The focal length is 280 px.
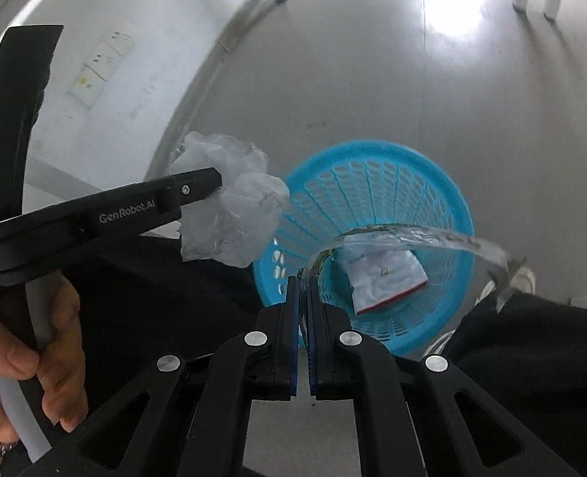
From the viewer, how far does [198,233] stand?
0.602 ft

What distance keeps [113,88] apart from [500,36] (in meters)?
1.150

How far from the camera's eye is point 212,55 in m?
0.803

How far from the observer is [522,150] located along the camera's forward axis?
451 mm

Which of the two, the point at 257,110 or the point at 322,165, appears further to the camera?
the point at 257,110

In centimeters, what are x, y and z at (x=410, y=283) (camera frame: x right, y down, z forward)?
(19.1, 7.6, 42.4)

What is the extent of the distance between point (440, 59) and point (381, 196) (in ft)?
1.655

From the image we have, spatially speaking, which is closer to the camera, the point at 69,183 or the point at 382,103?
the point at 69,183

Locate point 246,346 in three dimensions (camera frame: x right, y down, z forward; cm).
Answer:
(-1.4, 3.3, 7.9)

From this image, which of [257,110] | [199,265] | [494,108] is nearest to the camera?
[199,265]

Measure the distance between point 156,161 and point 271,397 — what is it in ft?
2.755

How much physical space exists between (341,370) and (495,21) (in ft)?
3.556

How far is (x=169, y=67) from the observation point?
0.676 meters

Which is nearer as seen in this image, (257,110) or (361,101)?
(361,101)

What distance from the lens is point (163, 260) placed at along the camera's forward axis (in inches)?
11.99

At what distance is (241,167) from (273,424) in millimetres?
580

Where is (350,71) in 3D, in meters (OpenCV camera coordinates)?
(0.155, -0.457, 0.653)

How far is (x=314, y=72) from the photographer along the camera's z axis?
693 mm

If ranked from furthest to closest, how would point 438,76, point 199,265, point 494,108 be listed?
point 438,76 → point 494,108 → point 199,265

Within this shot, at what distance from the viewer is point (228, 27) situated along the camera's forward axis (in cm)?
81.8

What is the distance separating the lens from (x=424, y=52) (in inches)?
23.06

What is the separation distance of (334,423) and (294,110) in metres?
0.758

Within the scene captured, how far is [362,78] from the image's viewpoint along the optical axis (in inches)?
24.97
